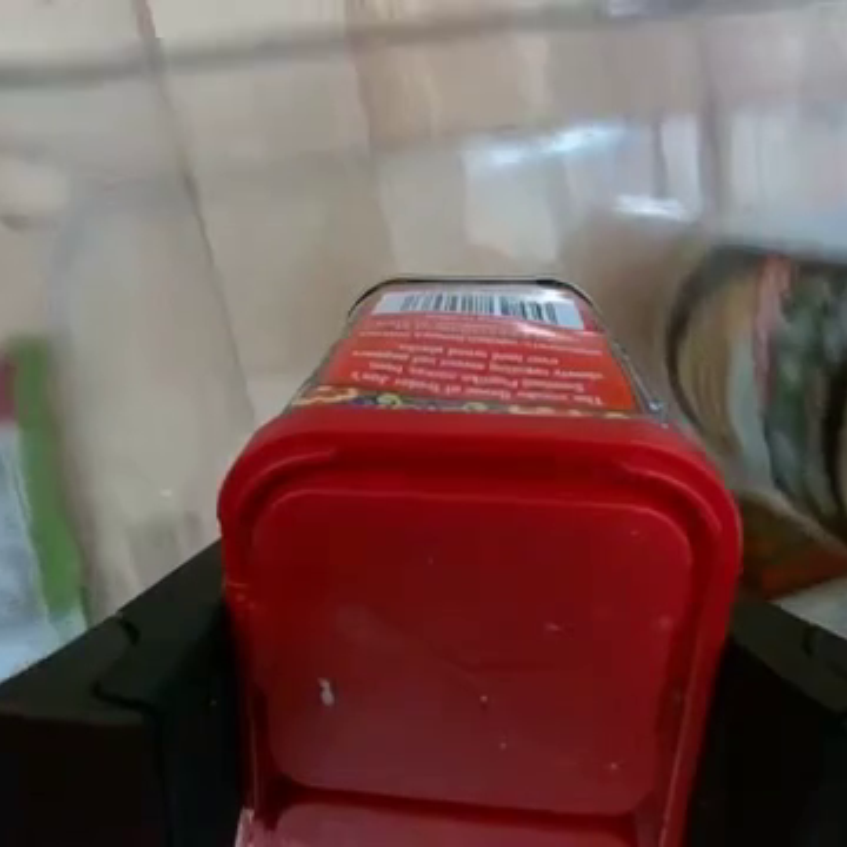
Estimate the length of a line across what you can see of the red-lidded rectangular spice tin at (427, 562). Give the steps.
Real span ≈ 4.6 cm
Opposite edges: (224, 562), (739, 562)
Apparent span = 739 − 224 = 515 px
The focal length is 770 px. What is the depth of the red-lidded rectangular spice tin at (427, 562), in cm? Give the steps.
Depth = focal length × real span ÷ apparent span = 770 × 4.6 ÷ 515 = 6.9 cm
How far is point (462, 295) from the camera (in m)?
0.12
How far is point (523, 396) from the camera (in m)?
0.08
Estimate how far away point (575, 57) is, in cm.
17.4
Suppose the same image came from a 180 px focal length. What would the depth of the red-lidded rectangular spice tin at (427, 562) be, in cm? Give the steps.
Depth = focal length × real span ÷ apparent span = 180 × 4.6 ÷ 515 = 1.6 cm
